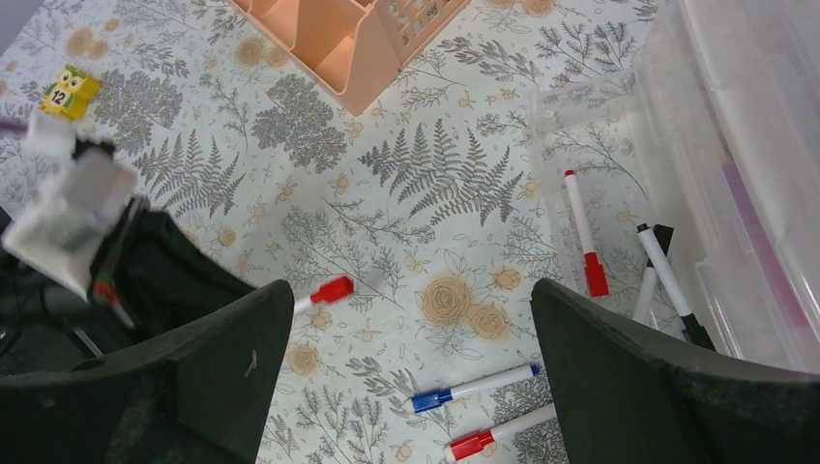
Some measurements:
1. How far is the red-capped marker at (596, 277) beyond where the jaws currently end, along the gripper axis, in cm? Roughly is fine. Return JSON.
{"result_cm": 10}
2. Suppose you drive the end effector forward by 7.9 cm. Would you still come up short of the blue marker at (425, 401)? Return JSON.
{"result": false}
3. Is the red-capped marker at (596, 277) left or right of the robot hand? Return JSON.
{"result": "right"}
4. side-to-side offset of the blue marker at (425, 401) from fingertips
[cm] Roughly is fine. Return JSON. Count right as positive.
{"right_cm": 1}
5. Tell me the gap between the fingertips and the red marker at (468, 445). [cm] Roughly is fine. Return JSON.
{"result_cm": 23}
